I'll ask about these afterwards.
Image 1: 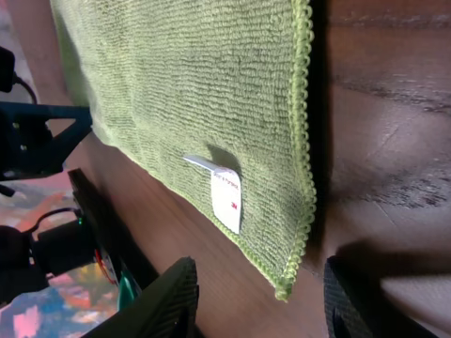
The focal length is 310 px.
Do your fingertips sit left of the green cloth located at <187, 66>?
Nope.

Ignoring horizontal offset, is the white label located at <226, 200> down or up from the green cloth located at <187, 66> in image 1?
down

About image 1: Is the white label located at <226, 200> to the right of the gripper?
Nope.

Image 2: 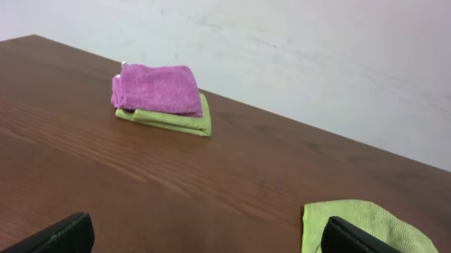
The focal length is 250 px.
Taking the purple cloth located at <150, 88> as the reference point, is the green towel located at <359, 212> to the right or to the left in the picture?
right

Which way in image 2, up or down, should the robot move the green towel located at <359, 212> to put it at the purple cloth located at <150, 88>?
up

